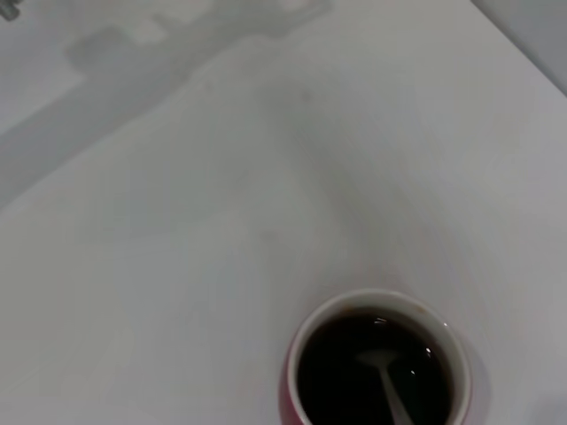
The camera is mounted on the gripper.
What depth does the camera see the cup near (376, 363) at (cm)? 28.4 centimeters
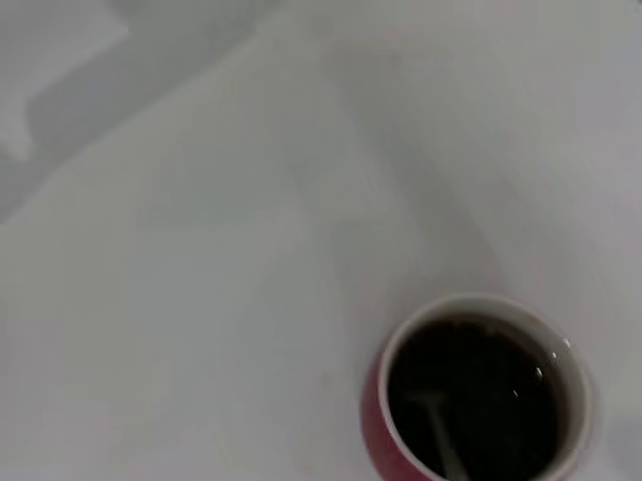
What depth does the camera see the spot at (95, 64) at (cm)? 40.6 centimeters
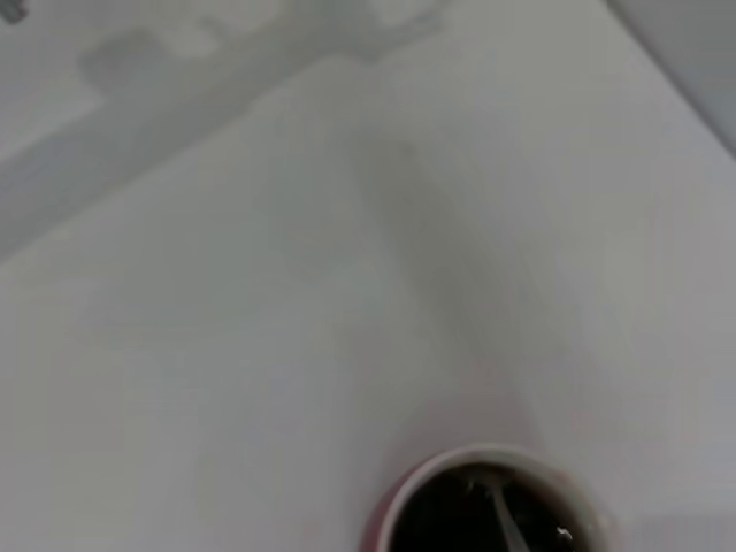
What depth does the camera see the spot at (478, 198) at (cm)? 39.0 centimeters
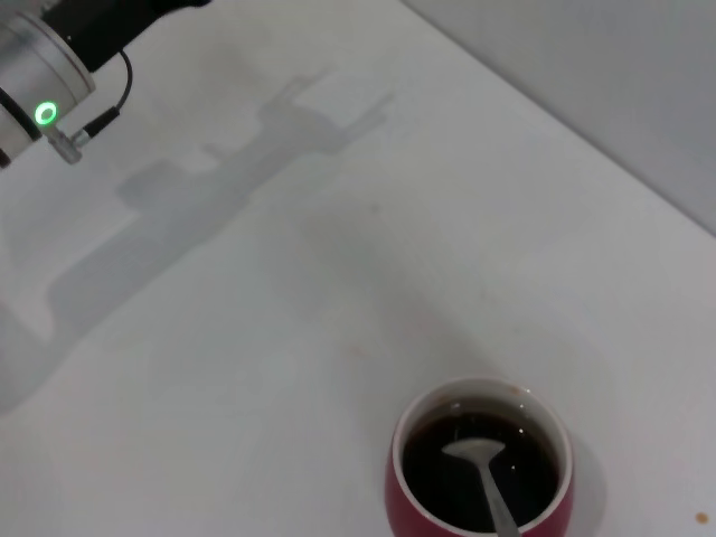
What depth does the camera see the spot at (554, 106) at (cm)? 54.4 centimeters
